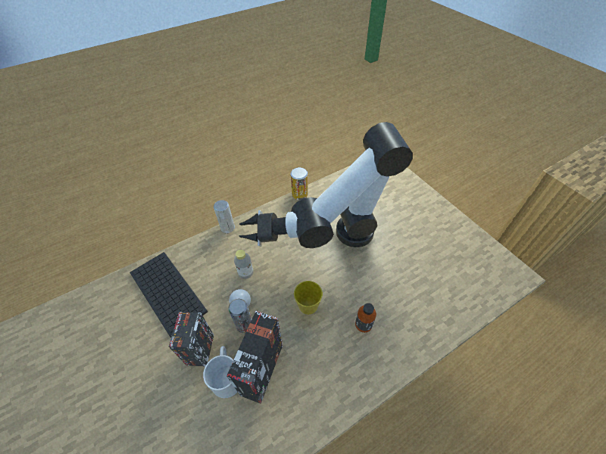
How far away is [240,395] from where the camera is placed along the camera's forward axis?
3.010ft

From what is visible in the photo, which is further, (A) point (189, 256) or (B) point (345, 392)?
(A) point (189, 256)

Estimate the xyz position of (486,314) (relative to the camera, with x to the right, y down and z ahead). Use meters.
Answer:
(0.574, 0.273, 1.062)

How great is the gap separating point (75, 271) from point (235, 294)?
171.5 centimetres

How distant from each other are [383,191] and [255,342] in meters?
0.847

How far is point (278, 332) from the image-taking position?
908mm

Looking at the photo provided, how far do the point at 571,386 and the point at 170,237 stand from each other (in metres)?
2.478

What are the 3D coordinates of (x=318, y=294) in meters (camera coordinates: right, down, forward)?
(0.049, 0.212, 1.062)

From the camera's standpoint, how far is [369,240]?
1222 millimetres

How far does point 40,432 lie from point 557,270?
262.0 centimetres

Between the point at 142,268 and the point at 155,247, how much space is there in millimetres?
1222

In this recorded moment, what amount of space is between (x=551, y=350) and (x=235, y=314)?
181.7cm

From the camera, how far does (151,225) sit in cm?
242.8

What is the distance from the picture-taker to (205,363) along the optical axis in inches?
38.02

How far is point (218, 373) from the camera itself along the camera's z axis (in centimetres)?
96.3

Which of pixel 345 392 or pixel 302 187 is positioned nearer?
pixel 345 392

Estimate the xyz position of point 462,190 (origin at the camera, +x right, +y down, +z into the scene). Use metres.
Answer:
(1.214, -0.280, 2.588)

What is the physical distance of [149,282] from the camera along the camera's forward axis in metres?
1.136

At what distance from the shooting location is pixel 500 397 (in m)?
1.693

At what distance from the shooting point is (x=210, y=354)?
1.001 m
